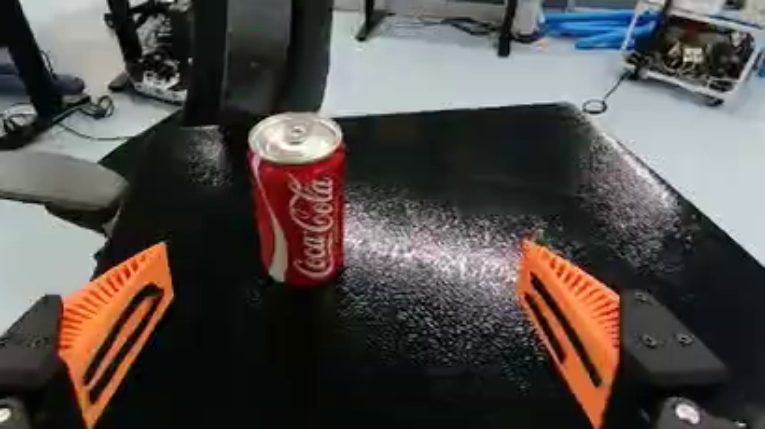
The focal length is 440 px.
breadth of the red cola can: 2.2 inches
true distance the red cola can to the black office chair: 15.8 inches
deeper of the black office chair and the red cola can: the black office chair
